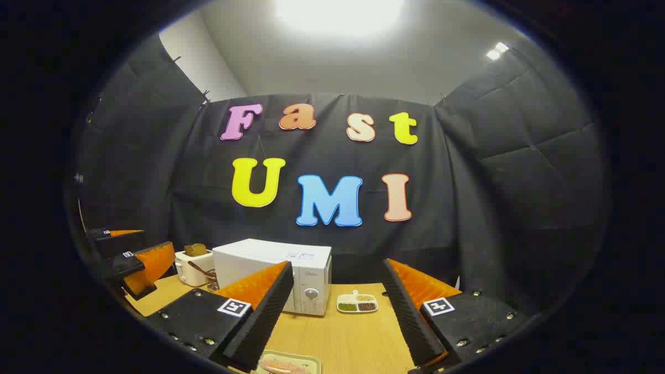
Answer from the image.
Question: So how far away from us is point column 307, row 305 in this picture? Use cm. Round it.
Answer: 45 centimetres.

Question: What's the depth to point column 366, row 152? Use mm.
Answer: 1018 millimetres.

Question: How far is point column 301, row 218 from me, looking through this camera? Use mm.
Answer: 919 millimetres.

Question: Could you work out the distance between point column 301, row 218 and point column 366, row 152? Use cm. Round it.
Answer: 57 centimetres.

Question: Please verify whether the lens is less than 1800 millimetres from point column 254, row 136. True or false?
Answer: True.

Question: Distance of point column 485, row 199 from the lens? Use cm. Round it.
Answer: 65 centimetres.

